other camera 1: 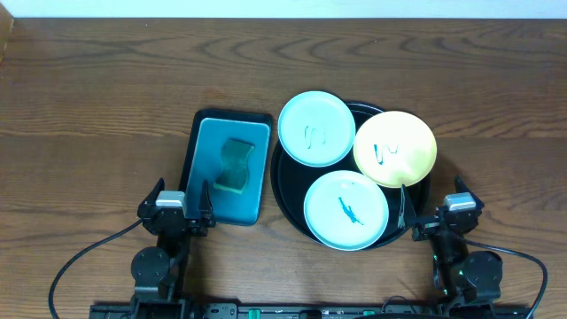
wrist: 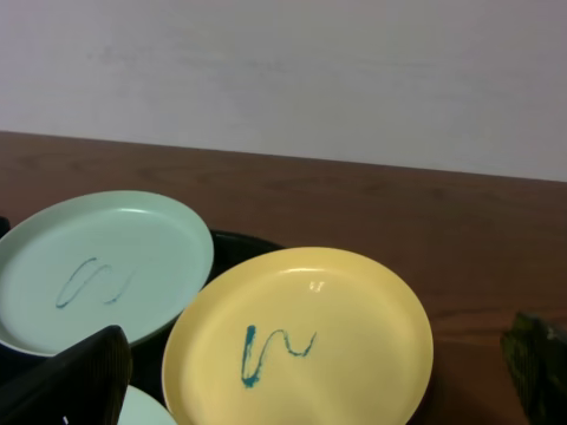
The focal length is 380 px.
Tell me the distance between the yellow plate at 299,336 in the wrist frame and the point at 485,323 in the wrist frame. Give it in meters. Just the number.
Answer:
0.164
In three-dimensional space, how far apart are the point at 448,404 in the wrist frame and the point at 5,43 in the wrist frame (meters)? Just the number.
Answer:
0.759
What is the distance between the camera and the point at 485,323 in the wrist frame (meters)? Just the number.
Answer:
0.315
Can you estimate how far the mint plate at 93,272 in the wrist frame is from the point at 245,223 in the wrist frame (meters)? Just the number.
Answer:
0.164
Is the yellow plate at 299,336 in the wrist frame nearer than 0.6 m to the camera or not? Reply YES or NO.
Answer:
YES.
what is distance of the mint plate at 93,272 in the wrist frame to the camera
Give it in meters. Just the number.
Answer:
0.347
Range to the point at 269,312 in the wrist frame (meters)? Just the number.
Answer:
0.307
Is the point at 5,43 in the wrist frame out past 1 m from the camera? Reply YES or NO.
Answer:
NO.
